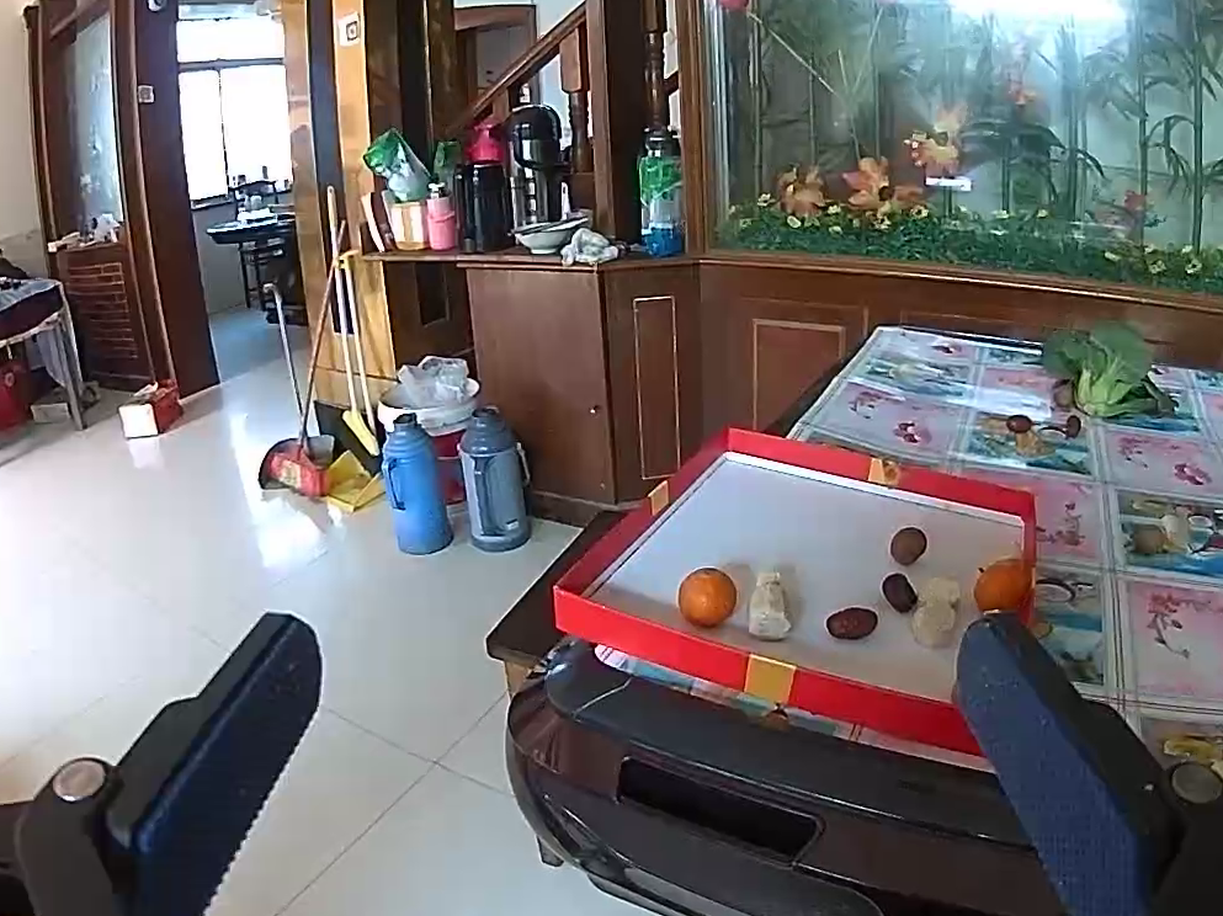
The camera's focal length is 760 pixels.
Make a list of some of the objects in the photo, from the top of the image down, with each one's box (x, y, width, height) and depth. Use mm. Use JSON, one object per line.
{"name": "black thermos", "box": [507, 105, 61, 125], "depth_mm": 1998}
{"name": "black thermos", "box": [454, 161, 58, 91], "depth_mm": 1852}
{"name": "wooden chair", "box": [229, 180, 51, 128], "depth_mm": 4486}
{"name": "broom", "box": [325, 187, 56, 281], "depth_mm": 2288}
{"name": "green leafy vegetable", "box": [1042, 323, 127, 94], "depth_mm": 690}
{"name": "blue thermos", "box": [459, 406, 72, 146], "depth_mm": 1859}
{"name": "blue thermos", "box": [382, 412, 71, 143], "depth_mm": 1900}
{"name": "orange fruit", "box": [973, 558, 59, 54], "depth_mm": 406}
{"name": "orange fruit", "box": [677, 568, 61, 60], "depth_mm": 415}
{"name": "white candy", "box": [748, 571, 44, 68], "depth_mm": 401}
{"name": "white candy", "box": [910, 600, 49, 49], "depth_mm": 391}
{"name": "brown date", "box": [825, 607, 53, 34], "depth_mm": 402}

